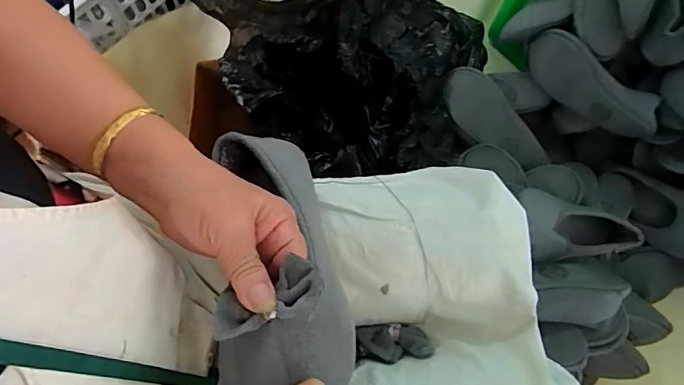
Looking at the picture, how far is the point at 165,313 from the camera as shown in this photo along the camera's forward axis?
0.295 m

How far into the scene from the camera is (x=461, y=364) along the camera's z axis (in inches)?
15.84

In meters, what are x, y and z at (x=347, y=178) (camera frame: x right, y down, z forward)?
(0.006, -0.014, 0.467)

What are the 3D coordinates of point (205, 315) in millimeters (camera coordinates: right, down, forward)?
(-113, 102, 375)

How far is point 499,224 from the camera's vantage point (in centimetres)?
42.1

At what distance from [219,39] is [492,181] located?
2.171 ft

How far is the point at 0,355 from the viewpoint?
186 millimetres

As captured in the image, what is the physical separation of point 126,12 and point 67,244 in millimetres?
714

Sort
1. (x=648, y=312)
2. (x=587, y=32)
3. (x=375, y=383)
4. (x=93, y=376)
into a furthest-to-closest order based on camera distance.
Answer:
(x=587, y=32) → (x=648, y=312) → (x=375, y=383) → (x=93, y=376)

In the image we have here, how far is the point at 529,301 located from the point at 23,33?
46.0 cm

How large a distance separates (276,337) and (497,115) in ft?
2.079

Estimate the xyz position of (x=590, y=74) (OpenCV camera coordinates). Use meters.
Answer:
(0.399, -0.190, 0.737)

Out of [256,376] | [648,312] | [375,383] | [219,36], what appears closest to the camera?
[256,376]

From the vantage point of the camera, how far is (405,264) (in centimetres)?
40.6

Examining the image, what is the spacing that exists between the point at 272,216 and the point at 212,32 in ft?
2.318

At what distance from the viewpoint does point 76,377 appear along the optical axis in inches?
8.77

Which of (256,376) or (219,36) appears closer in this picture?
(256,376)

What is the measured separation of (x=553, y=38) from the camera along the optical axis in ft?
2.453

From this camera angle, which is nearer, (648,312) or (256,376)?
(256,376)

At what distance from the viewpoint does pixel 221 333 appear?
26.9 cm

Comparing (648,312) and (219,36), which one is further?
(219,36)

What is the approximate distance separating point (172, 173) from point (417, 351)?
0.906 ft

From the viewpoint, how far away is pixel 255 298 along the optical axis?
0.910 feet
